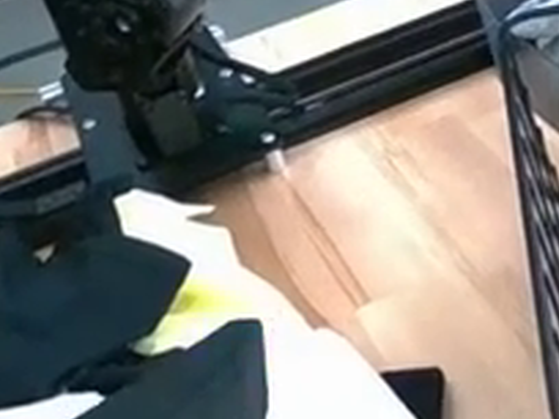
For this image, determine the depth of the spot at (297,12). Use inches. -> about 106.1 in
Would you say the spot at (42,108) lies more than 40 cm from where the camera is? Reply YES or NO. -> YES
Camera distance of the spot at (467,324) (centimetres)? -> about 46.6 cm
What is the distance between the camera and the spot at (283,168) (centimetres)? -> about 62.2 cm
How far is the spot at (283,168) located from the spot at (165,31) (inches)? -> about 5.0 in
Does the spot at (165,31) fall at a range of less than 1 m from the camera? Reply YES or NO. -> YES
